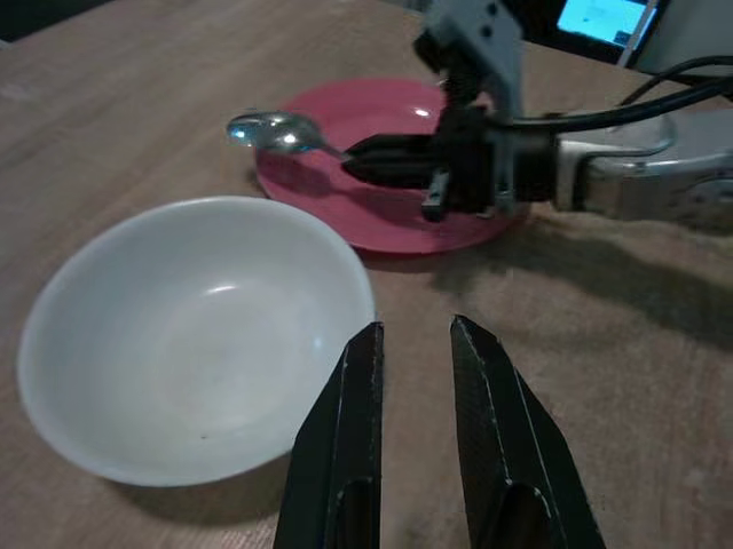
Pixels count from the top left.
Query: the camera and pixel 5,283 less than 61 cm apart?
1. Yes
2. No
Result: 1
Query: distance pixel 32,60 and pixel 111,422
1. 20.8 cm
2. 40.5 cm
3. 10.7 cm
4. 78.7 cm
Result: 2
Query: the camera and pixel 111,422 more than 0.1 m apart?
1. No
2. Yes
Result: 2
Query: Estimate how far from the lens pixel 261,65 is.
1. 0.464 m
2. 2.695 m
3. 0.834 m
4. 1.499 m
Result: 1
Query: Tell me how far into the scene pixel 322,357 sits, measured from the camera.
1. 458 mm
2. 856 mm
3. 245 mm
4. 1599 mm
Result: 3
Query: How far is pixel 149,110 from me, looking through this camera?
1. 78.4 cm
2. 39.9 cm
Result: 2
